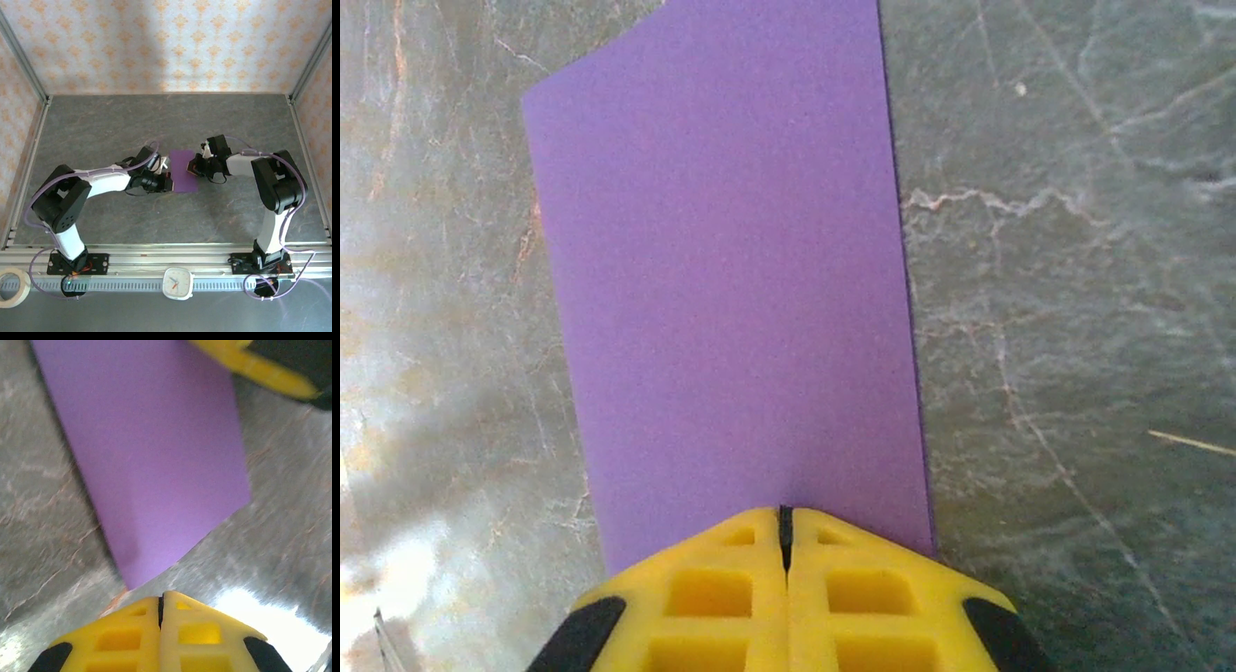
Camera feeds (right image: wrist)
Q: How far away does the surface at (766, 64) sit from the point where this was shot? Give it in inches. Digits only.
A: 3.1
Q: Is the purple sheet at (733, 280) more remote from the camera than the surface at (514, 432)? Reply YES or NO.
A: NO.
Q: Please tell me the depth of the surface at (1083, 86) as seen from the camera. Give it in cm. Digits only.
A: 5.3
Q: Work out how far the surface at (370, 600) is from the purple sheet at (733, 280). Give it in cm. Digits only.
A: 74.4
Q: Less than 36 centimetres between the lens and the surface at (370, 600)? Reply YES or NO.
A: NO.
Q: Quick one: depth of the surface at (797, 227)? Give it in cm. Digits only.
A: 8.1
